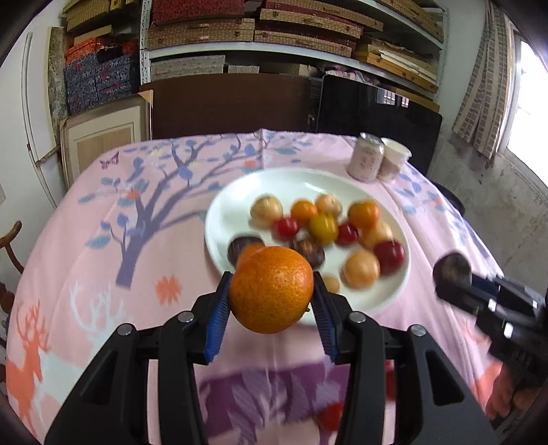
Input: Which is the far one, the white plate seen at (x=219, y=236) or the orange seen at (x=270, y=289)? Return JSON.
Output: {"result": "white plate"}
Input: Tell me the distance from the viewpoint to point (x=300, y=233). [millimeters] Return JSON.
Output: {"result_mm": 260}
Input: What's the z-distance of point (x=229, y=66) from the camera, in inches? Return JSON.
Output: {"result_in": 33.0}
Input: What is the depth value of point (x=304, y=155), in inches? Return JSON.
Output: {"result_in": 17.7}
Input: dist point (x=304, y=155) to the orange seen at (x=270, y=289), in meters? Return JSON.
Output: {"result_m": 0.413}
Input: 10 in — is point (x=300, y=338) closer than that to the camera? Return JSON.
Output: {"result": true}
